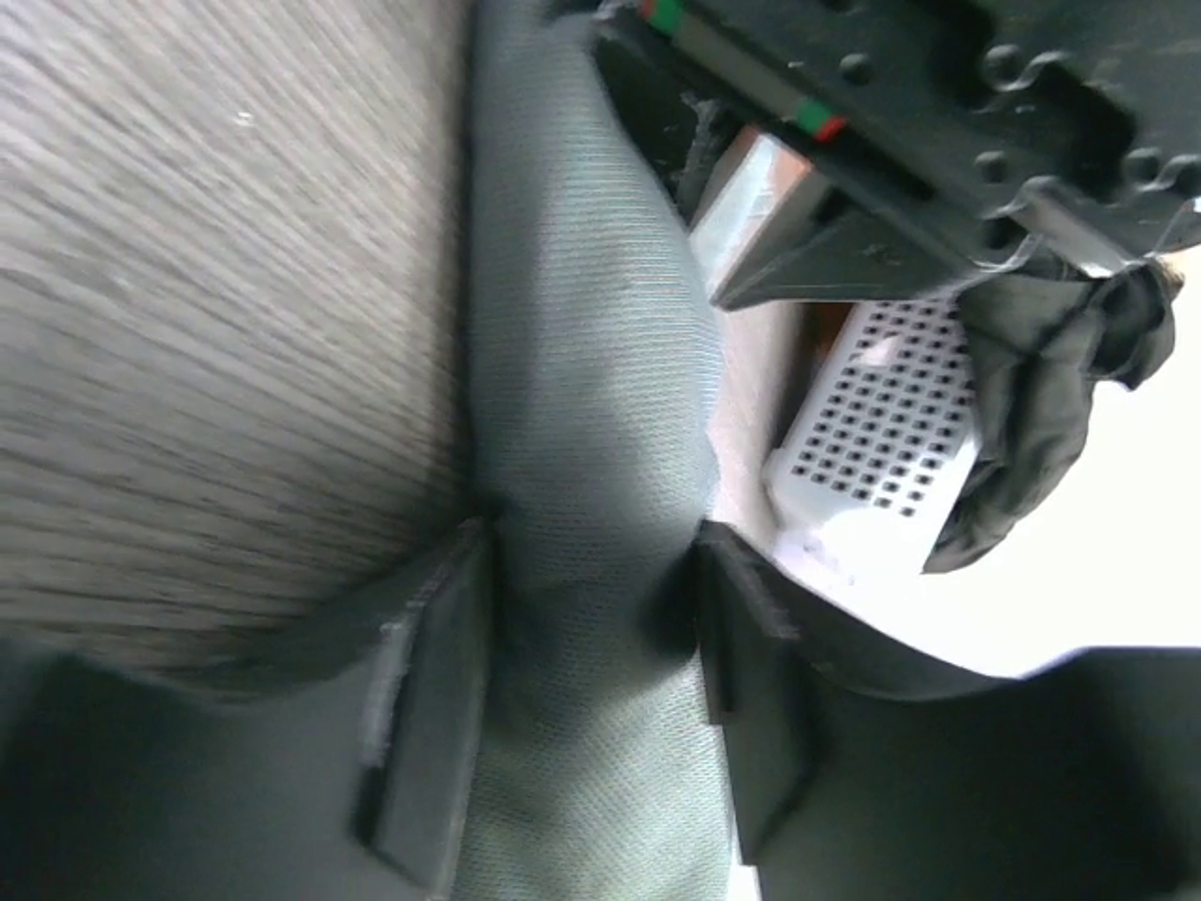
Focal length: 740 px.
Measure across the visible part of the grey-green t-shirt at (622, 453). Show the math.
Real span ≈ 4.4 cm
Endpoints: (477, 450), (714, 456)
Apparent span = √((714 − 477)² + (456 − 450)²) = 237 px
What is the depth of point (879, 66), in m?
0.088
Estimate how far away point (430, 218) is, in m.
0.122
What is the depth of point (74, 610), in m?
0.077
